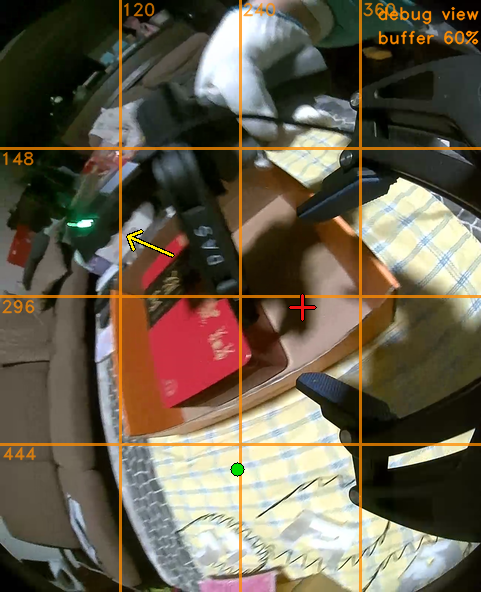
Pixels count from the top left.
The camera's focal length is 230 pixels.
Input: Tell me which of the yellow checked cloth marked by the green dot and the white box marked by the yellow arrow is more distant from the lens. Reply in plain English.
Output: The white box, by depth.
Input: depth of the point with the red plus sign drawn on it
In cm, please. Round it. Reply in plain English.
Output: 25 centimetres or so.
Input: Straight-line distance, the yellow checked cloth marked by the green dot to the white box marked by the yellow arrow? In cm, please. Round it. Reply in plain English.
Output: It comes to 53 centimetres.
